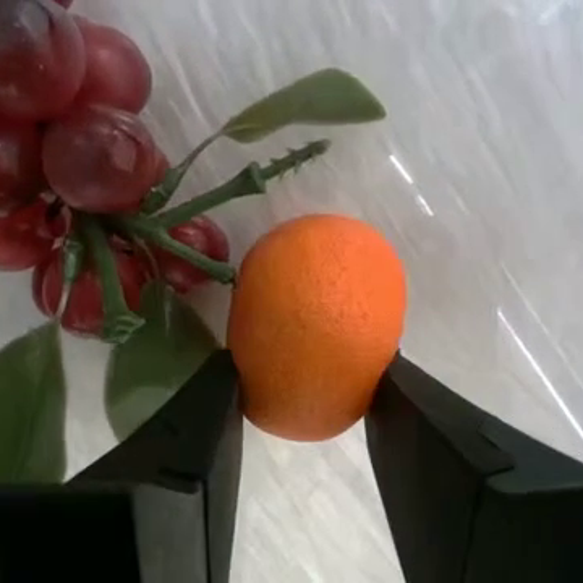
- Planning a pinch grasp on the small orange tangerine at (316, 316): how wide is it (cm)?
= 3.1
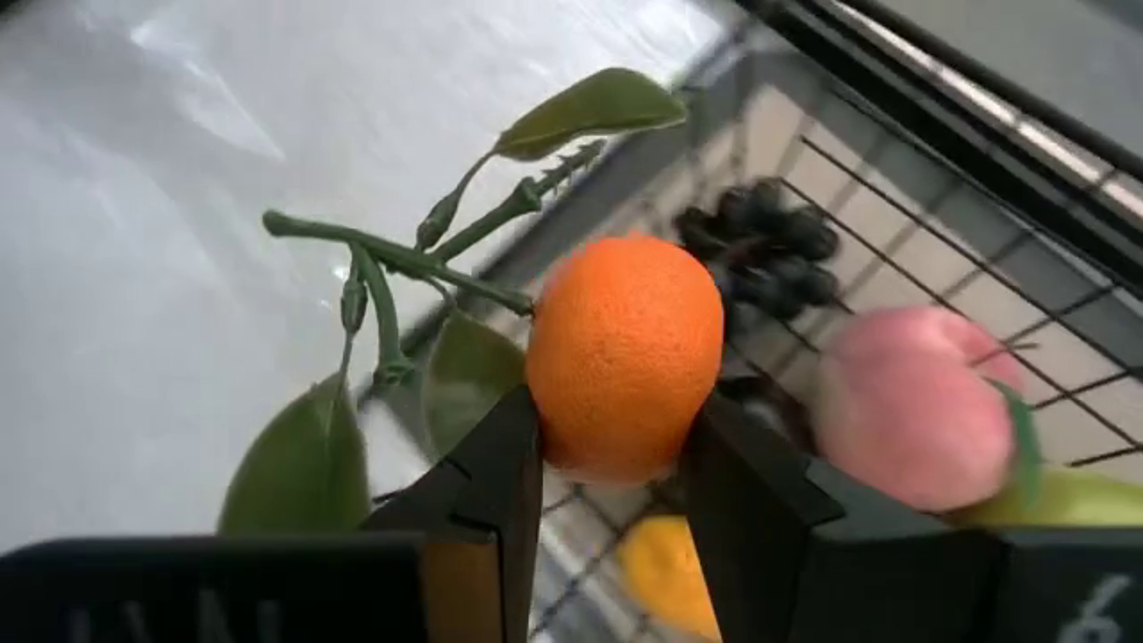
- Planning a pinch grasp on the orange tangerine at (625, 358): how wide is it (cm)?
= 3.2
